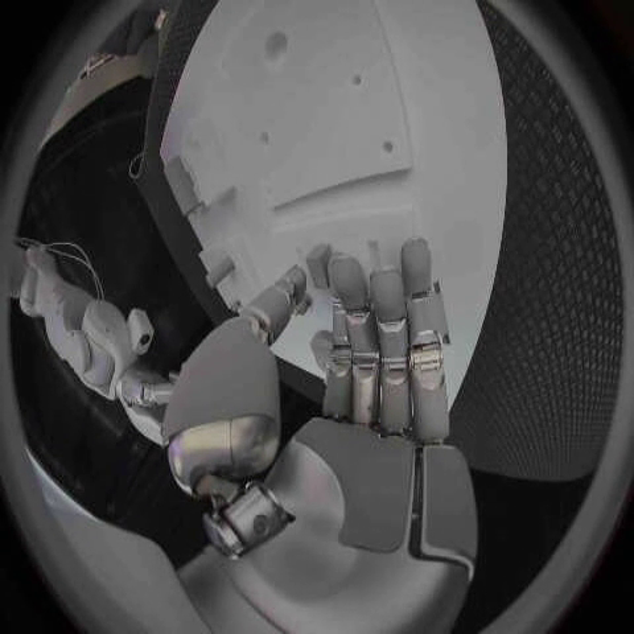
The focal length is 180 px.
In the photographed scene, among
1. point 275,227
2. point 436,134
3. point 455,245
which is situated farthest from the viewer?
point 275,227

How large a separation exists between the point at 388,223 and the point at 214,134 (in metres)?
0.17

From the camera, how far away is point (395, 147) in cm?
6.9

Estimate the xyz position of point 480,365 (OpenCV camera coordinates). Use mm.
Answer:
(141, 34, 119)

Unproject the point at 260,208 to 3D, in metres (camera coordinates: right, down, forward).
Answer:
(-0.053, -0.079, 0.149)

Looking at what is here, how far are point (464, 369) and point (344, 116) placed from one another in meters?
0.17

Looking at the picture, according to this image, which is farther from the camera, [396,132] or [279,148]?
[279,148]

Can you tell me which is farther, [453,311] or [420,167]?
[453,311]

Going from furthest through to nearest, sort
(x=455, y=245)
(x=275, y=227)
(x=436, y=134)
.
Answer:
(x=275, y=227), (x=455, y=245), (x=436, y=134)

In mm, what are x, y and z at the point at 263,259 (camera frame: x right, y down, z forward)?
(-60, -49, 189)

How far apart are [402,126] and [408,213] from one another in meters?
0.04

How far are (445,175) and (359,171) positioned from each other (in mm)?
46

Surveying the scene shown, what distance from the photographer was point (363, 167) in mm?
83

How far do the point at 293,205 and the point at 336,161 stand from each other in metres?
0.05

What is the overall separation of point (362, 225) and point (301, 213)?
5.3cm

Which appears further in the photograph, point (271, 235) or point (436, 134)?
point (271, 235)

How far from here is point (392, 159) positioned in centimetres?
7.3

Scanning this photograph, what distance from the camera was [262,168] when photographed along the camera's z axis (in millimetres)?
122

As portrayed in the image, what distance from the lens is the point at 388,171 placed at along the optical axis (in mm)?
77

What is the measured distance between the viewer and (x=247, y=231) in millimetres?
178

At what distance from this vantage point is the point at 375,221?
0.10 meters

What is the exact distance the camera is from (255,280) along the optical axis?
218 mm

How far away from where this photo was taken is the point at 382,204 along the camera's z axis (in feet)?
0.32
